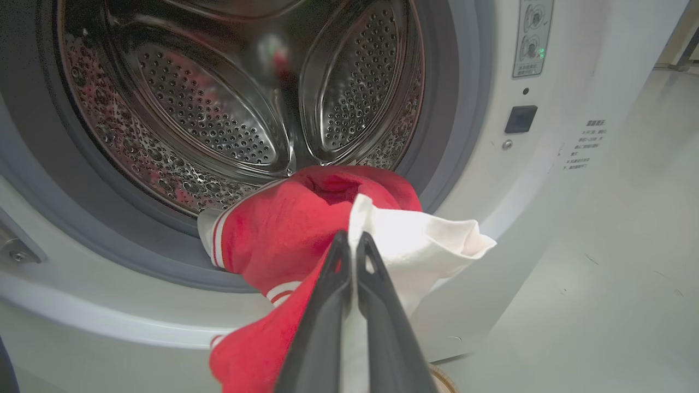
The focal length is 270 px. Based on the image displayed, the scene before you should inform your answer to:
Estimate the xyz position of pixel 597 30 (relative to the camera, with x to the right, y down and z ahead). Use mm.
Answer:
(159, -116, 163)

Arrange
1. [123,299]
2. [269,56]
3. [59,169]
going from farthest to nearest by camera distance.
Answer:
1. [269,56]
2. [123,299]
3. [59,169]

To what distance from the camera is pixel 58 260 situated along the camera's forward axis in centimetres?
20.4

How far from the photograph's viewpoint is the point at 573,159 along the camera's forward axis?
0.754 ft

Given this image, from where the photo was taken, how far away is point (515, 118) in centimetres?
20.7

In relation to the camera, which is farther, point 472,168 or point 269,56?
point 269,56

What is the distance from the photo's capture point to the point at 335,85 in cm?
48.8

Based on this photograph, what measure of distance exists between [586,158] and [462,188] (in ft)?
0.370

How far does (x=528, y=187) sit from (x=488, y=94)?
4.05 inches

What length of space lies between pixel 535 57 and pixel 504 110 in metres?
0.039

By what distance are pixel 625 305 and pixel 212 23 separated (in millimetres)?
1050

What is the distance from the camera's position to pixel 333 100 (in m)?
0.504

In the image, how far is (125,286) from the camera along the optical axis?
0.778 feet

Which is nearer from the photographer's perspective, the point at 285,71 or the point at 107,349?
the point at 107,349

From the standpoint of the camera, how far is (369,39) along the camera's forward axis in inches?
17.69

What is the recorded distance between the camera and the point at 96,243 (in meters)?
0.204

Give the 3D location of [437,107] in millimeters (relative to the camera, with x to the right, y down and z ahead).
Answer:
(67, -78, 205)

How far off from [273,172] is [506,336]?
2.118 feet

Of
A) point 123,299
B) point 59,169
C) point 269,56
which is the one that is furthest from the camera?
point 269,56

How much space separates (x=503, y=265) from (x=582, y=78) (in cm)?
21.7

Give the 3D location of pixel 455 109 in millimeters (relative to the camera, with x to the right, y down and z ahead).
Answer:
(76, -72, 192)

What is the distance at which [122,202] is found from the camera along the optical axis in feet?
0.721
